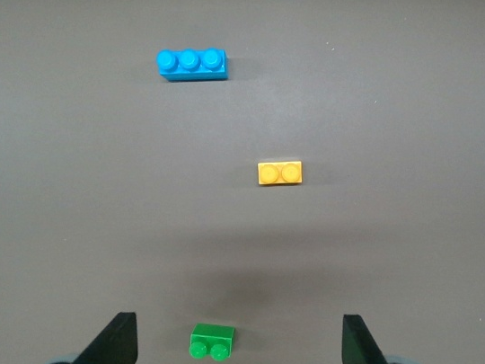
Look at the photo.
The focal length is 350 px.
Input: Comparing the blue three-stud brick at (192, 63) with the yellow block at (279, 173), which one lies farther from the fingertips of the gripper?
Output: The blue three-stud brick.
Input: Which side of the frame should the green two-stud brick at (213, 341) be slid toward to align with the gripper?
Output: Right.
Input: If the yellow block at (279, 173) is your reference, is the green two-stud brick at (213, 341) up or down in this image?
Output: Down.
